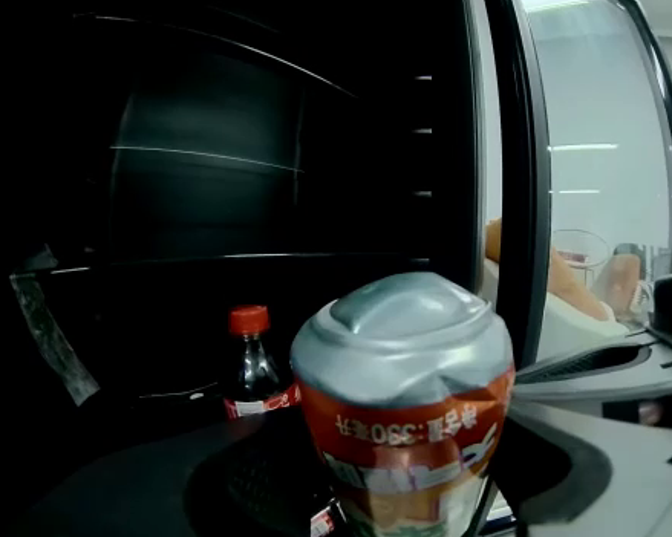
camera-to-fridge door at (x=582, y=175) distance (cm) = 111.4
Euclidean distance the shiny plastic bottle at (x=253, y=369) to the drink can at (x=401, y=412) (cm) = 15.1
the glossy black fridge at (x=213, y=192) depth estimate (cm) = 32.7
